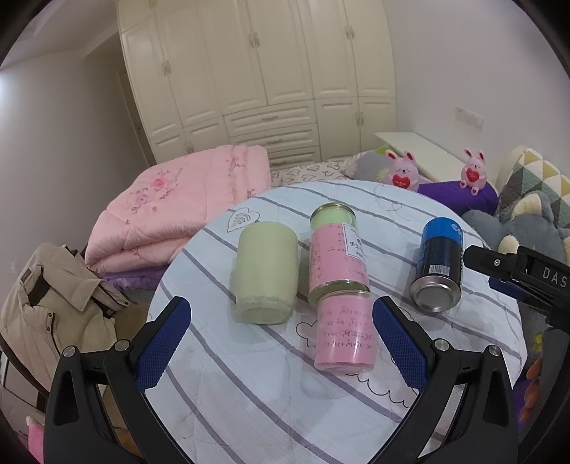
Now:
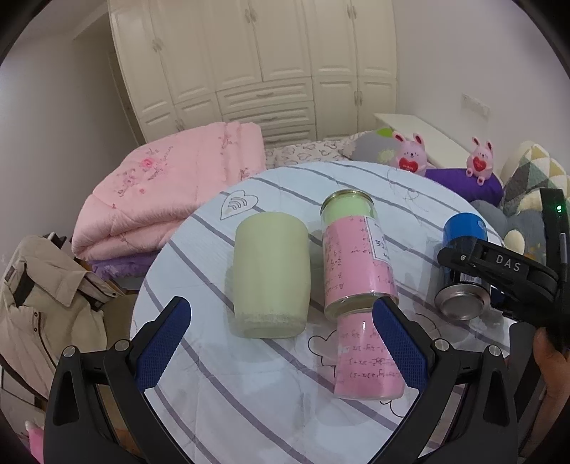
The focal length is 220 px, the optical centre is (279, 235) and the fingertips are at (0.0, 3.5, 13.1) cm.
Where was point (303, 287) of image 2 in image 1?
[291, 280]
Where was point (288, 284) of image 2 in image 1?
[277, 275]
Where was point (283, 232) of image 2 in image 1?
[275, 238]
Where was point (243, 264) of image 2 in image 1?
[242, 262]
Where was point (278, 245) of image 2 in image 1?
[270, 246]
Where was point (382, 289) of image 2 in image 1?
[352, 277]
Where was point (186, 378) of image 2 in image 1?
[192, 358]
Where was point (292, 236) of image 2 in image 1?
[283, 241]
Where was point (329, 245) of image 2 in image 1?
[313, 247]
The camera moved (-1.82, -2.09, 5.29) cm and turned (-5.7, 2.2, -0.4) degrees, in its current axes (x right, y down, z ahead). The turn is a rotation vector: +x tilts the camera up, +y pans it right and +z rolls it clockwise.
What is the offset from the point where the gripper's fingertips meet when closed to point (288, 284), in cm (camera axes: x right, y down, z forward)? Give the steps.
Match in image 1: (277, 275)
Lens distortion: small
With the camera's turn undone = (277, 275) rotated by (5.7, -2.2, 0.4) degrees = (268, 253)
Disparity in y = 253 − 284 = -31 px
Pixels from centre = 253 − 235 = 18 px
Depth = (focal length × move down − pixels from centre × move ahead) ÷ disparity = (220 × (-2.09) − 18 × 5.29) ÷ (-31) = (-459.8 − 95.22) ÷ (-31) = -555.02 ÷ (-31) = 17.9 cm
Right of the camera = (x − centre x) × depth ÷ focal length = (288 − 279) × 17.9 ÷ 220 = 0.7 cm
Down from the camera = (y − centre y) × depth ÷ focal length = (284 − 235) × 17.9 ÷ 220 = 4.0 cm
Offset = (right, down, depth) − fingertips = (0.7, 4.0, 17.9) − (0.0, 3.5, 13.1) = (0.7, 0.5, 4.8) cm
Is that point where the fingertips would close? no
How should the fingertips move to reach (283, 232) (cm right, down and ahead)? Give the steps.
Match in image 1: (275, 238)
Lens distortion: small
With the camera's turn undone = (275, 238) rotated by (5.7, -2.2, 0.4) degrees = (267, 216)
Disparity in x = 267 − 283 = -16 px
Pixels from centre = 267 − 279 = -12 px
Depth = (focal length × move right − pixels from centre × move ahead) ÷ disparity = (220 × (-1.82) − (-12) × 5.29) ÷ (-16) = (-400.4 − (-63.48)) ÷ (-16) = -336.92 ÷ (-16) = 21.1 cm
Right of the camera = (x − centre x) × depth ÷ focal length = (283 − 279) × 21.1 ÷ 220 = 0.4 cm
Down from the camera = (y − centre y) × depth ÷ focal length = (232 − 235) × 21.1 ÷ 220 = -0.3 cm
Offset = (right, down, depth) − fingertips = (0.4, -0.3, 21.1) − (0.0, 3.5, 13.1) = (0.4, -3.8, 8.0) cm
Is that point where the fingertips would close? no
